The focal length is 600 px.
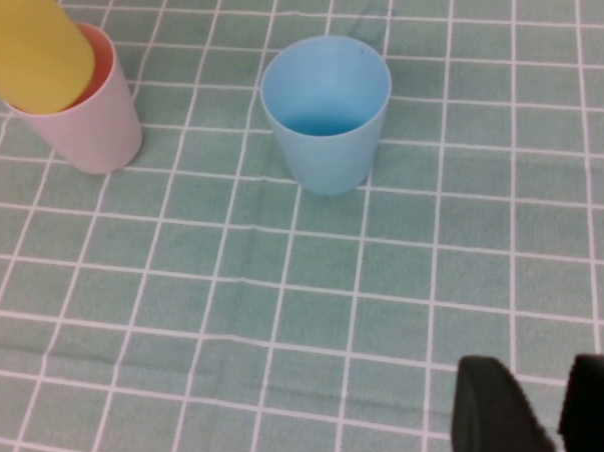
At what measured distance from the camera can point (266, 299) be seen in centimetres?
39.7

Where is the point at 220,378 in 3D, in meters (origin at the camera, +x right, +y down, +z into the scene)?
(-0.051, 0.096, 0.377)

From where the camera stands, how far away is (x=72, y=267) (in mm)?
419

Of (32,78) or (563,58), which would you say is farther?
(563,58)

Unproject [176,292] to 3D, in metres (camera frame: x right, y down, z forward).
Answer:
(-0.084, 0.045, 0.404)

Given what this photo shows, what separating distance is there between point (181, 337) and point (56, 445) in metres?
0.097

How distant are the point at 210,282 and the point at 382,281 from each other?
114 millimetres

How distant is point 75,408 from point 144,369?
1.87 inches

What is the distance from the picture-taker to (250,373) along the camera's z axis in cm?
37.7

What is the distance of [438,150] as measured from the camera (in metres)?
0.440

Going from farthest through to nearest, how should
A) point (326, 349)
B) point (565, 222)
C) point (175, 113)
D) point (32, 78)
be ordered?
point (175, 113) > point (565, 222) > point (326, 349) > point (32, 78)

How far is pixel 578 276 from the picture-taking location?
1.286ft

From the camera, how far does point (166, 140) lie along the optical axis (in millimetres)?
459

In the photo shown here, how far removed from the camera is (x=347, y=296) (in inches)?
15.53

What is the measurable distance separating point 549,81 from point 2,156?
41.9cm

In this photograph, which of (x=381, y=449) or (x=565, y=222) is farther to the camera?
(x=565, y=222)

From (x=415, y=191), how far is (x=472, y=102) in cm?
8.9

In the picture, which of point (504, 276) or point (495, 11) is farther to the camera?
point (495, 11)

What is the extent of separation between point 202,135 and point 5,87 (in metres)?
0.150

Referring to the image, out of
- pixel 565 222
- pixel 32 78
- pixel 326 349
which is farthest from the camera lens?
pixel 565 222

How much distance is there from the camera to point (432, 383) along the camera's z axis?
36.7cm

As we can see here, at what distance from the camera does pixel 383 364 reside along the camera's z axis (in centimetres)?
37.4

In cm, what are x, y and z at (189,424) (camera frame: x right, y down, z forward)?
(-6.8, 12.1, 36.7)
